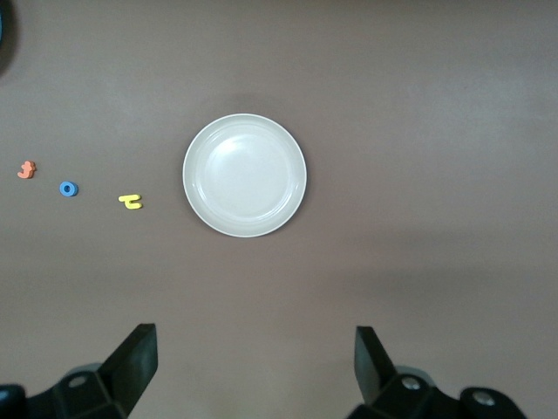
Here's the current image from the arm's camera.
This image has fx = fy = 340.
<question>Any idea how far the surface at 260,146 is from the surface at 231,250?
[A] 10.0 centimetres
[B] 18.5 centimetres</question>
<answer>B</answer>
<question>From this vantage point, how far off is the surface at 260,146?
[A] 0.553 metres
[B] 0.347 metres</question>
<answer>A</answer>
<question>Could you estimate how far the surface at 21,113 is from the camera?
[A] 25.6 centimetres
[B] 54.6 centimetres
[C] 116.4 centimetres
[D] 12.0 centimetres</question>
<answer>B</answer>
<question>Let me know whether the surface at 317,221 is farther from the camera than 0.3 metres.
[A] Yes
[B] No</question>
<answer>A</answer>
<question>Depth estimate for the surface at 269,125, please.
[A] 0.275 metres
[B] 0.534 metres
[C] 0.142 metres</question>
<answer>B</answer>
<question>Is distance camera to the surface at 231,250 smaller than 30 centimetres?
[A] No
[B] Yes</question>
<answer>A</answer>
